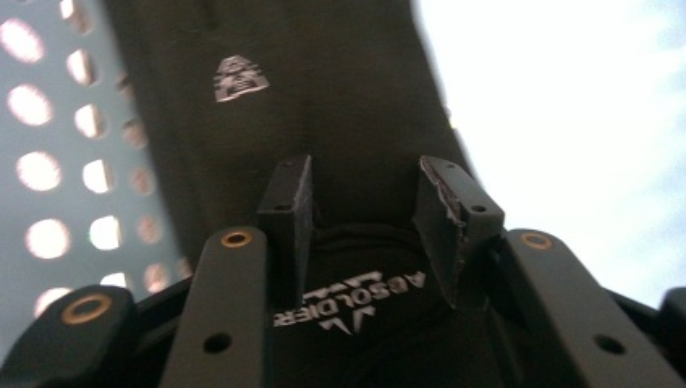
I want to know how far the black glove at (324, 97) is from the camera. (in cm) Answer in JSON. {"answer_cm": 10.1}
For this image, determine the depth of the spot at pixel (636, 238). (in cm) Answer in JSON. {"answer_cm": 12.1}
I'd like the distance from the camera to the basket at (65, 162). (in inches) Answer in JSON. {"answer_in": 3.3}
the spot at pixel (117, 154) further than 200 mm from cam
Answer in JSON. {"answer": false}
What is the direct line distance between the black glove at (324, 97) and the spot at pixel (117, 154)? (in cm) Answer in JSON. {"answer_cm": 6.1}
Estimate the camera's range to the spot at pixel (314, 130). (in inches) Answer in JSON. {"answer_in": 4.0}
